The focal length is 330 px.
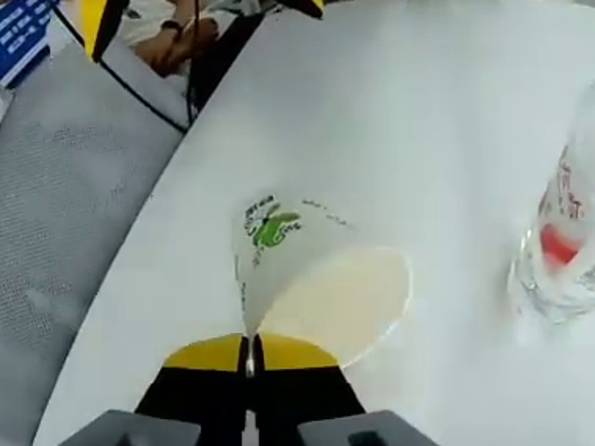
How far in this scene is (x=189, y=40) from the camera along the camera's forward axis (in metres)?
0.77

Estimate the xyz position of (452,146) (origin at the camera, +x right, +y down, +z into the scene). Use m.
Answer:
(0.119, -0.053, 0.226)

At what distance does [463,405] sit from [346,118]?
0.23 meters

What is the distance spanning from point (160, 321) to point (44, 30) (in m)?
1.44

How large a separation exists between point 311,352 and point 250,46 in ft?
1.40

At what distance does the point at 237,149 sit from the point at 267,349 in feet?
0.75

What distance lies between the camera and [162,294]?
0.23 meters

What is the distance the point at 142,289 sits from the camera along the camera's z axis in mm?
241

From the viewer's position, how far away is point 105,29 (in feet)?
0.40

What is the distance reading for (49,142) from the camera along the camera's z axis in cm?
22.9

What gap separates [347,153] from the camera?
0.25m

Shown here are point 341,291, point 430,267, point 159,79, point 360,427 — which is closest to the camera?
point 360,427

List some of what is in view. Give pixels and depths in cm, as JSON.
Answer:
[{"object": "white tabletop", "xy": [415, 101], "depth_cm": 26.0}, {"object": "paper cup", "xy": [313, 274], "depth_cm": 11.0}]

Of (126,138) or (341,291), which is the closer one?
(341,291)

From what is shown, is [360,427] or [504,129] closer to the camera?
[360,427]

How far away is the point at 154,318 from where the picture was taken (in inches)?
8.80

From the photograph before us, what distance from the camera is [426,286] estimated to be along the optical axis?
0.18 meters

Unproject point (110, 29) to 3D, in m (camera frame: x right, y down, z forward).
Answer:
(-0.093, -0.099, 0.128)
